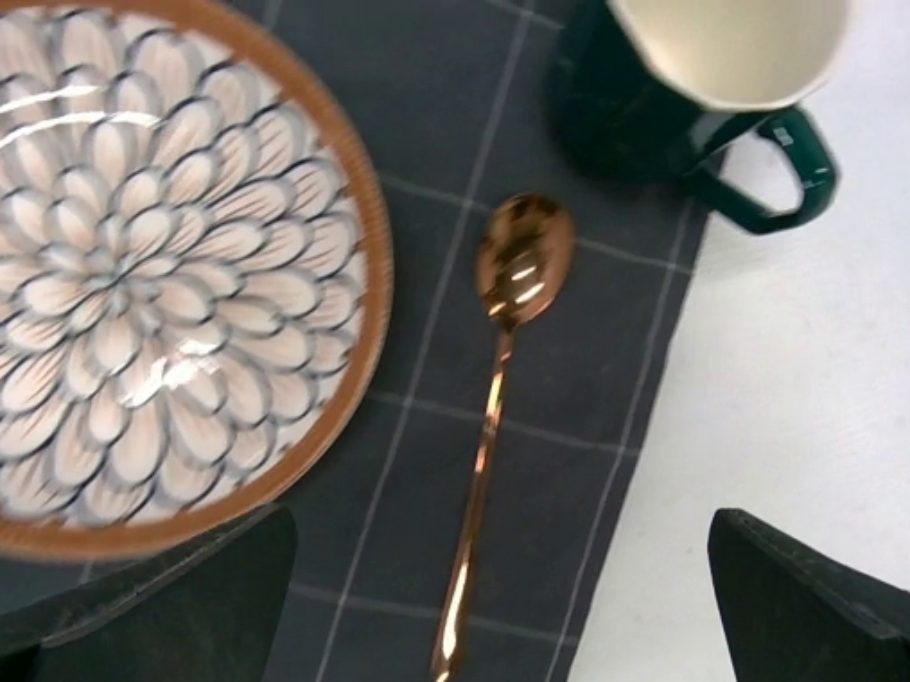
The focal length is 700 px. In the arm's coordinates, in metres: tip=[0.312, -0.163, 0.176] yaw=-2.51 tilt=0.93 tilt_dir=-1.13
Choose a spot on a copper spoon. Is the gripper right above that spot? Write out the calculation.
Copper spoon: at (528, 237)
Spot straight below the gripper: (429, 489)
Offset right in the image ≈ 0.038 m
Offset up in the image ≈ 0.104 m
Image right, in the arm's axes = (cos(yaw), sin(yaw)) = (cos(-2.51), sin(-2.51)) = (-0.807, -0.590)
Image up, in the arm's axes = (-sin(yaw), cos(yaw)) = (0.590, -0.807)
Move = offset right × image right + offset up × image up = 0.038 × (-0.807, -0.590) + 0.104 × (0.590, -0.807) = (0.031, -0.106) m
Target = tip + move = (0.312, -0.163) + (0.031, -0.106) = (0.343, -0.269) m
Length of the move = √(0.031² + (-0.106)²) = 0.110 m
Lined up (within 0.02 m)? 0.110 ≥ 0.02, so no
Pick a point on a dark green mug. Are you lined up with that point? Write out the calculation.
Dark green mug: at (629, 126)
Spot straight below the gripper: (429, 489)
Offset right in the image ≈ 0.063 m
Offset up in the image ≈ 0.131 m
Image right, in the arm's axes = (cos(yaw), sin(yaw)) = (cos(-2.51), sin(-2.51)) = (-0.807, -0.590)
Image up, in the arm's axes = (-sin(yaw), cos(yaw)) = (0.590, -0.807)
Move = offset right × image right + offset up × image up = 0.063 × (-0.807, -0.590) + 0.131 × (0.590, -0.807) = (0.026, -0.143) m
Target = tip + move = (0.312, -0.163) + (0.026, -0.143) = (0.338, -0.306) m
Length of the move = √(0.026² + (-0.143)²) = 0.145 m
Lined up (within 0.02 m)? 0.145 ≥ 0.02, so no
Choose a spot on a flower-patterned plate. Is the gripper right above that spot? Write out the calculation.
Flower-patterned plate: at (178, 243)
Spot straight below the gripper: (429, 489)
Offset right in the image ≈ -0.099 m
Offset up in the image ≈ 0.096 m
Image right, in the arm's axes = (cos(yaw), sin(yaw)) = (cos(-2.51), sin(-2.51)) = (-0.807, -0.590)
Image up, in the arm's axes = (-sin(yaw), cos(yaw)) = (0.590, -0.807)
Move = offset right × image right + offset up × image up = -0.099 × (-0.807, -0.590) + 0.096 × (0.590, -0.807) = (0.137, -0.019) m
Target = tip + move = (0.312, -0.163) + (0.137, -0.019) = (0.449, -0.182) m
Length of the move = √(0.137² + (-0.019)²) = 0.138 m
Lined up (within 0.02 m)? 0.138 ≥ 0.02, so no
